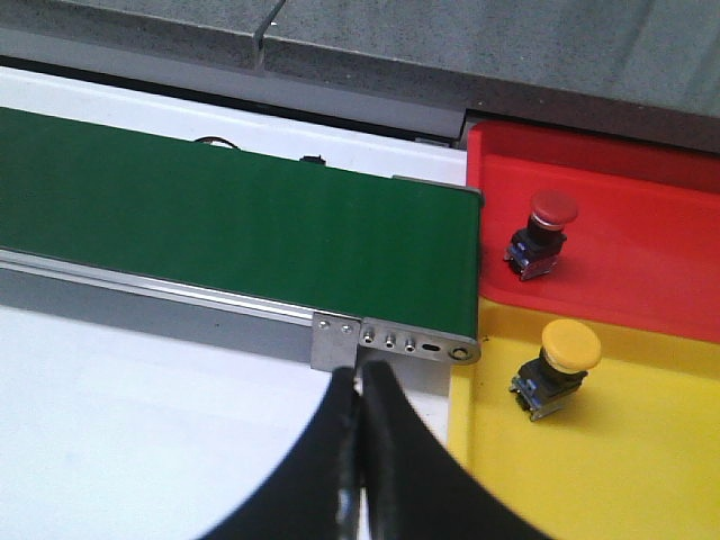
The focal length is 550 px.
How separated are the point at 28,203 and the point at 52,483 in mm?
198

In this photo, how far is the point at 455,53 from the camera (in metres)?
0.570

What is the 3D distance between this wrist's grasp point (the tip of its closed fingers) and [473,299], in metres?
0.280

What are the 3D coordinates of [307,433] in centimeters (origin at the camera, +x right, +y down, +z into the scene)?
(-0.8, 2.7, 8.6)

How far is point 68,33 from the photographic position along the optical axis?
59.8cm

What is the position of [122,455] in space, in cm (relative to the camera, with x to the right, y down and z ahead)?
(-15.2, 12.9, 36.3)

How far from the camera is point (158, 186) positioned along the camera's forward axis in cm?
43.5

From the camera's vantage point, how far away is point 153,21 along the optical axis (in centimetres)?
56.7

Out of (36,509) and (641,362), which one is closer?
(36,509)

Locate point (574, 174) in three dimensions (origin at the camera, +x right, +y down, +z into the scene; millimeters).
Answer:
(235, -88, 601)

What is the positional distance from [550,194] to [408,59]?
205 mm

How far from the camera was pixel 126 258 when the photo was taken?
0.385m

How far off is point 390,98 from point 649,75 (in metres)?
0.265

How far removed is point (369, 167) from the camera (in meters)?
0.585

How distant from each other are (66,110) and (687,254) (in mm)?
650

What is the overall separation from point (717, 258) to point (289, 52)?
0.461m

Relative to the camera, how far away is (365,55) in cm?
55.2

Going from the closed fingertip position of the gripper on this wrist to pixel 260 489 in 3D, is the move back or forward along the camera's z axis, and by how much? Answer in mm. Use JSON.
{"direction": "back", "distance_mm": 45}

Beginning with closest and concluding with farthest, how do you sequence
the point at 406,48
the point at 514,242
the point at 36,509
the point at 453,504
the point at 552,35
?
the point at 453,504, the point at 36,509, the point at 514,242, the point at 406,48, the point at 552,35

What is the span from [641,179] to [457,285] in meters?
0.328

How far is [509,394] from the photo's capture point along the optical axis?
41.4cm

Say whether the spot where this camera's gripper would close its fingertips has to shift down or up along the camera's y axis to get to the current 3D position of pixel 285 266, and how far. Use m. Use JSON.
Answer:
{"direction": "up", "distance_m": 0.025}

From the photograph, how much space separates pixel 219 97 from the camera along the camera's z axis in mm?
636

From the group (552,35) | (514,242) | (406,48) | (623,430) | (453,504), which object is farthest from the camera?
(552,35)

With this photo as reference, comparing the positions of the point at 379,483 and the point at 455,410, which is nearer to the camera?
the point at 379,483

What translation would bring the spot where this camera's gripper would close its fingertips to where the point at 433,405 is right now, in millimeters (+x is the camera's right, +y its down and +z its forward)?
(54, 77, 290)

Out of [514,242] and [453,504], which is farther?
[514,242]
